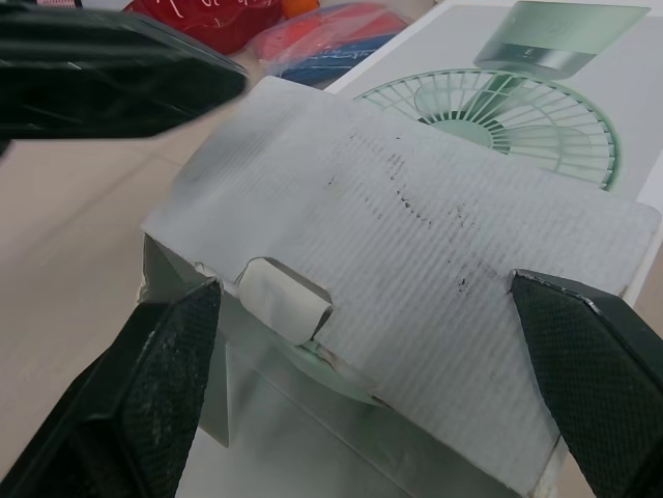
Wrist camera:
depth reading for the surface at (x=382, y=269): 5 inches
relative depth the surface at (x=305, y=239) wrt the surface at (x=191, y=359): 2 inches
more distant: the surface at (x=450, y=296) or the surface at (x=497, y=47): The surface at (x=497, y=47)
camera depth of the surface at (x=134, y=100): 4 inches
Euclidean the surface at (x=382, y=269)–the surface at (x=497, y=47): 6 inches
the surface at (x=174, y=122) depth (from camera): 4 inches
3D dist the surface at (x=191, y=359) to the surface at (x=305, y=239): 2 inches
